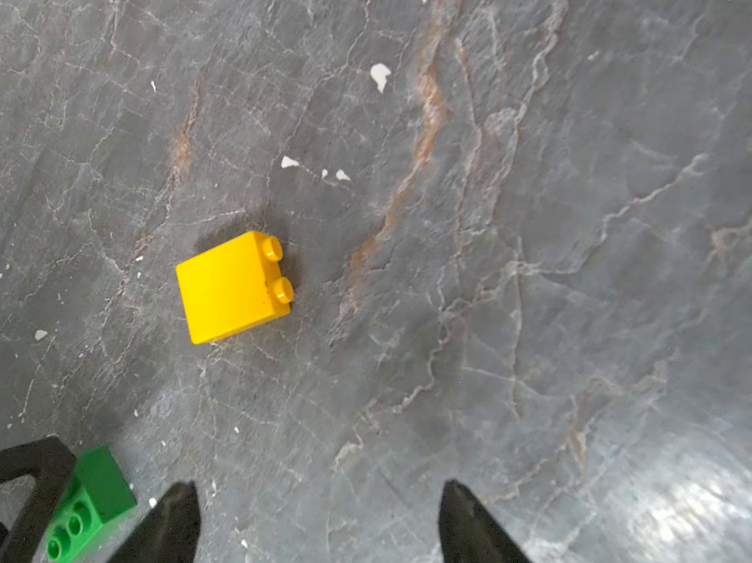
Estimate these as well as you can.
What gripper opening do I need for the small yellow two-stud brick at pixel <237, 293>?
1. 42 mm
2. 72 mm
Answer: 1.
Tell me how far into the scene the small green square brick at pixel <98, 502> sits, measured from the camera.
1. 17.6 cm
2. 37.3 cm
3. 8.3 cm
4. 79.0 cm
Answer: 1.
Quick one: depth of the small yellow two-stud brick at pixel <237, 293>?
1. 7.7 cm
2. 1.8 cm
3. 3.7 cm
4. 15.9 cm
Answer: 4.
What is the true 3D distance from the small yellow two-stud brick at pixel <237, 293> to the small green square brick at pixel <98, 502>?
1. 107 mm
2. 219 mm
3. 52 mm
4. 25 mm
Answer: 1.
